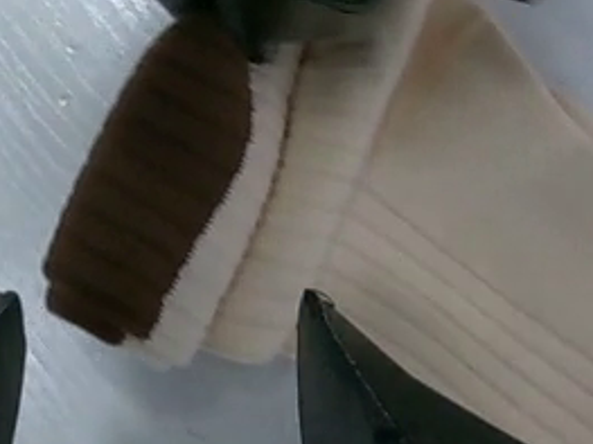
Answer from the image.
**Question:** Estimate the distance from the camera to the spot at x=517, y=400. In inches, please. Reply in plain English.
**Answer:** The camera is separated from the spot at x=517, y=400 by 8.2 inches.

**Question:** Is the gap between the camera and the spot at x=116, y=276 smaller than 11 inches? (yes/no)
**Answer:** Yes.

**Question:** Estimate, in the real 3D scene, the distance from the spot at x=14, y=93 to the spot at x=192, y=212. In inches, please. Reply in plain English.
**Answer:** The 3D distance between the spot at x=14, y=93 and the spot at x=192, y=212 comes to 2.5 inches.

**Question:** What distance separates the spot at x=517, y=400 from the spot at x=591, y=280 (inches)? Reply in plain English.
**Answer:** The straight-line distance between the spot at x=517, y=400 and the spot at x=591, y=280 is 1.3 inches.

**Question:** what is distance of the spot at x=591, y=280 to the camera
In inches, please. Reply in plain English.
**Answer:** From the lens, the spot at x=591, y=280 is about 8.3 inches away.

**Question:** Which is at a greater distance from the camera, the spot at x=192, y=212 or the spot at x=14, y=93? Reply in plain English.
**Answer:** Checking the spot at x=192, y=212 against the spot at x=14, y=93, the farther from the camera turns out to be the spot at x=14, y=93.

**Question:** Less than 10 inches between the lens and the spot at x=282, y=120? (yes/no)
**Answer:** Yes.

